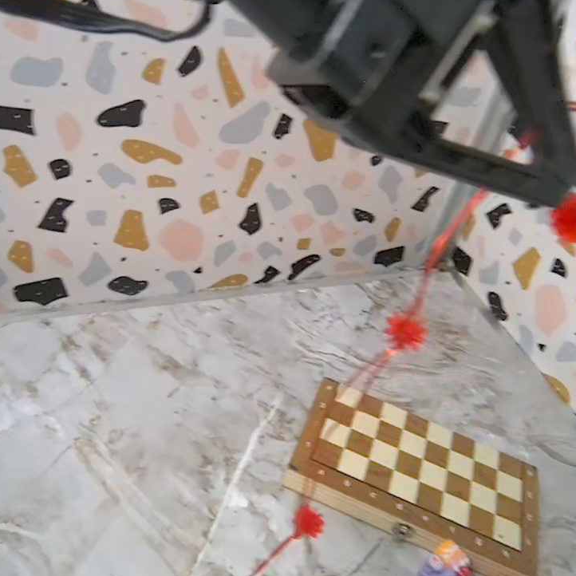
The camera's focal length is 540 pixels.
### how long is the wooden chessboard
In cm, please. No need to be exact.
roughly 24 cm

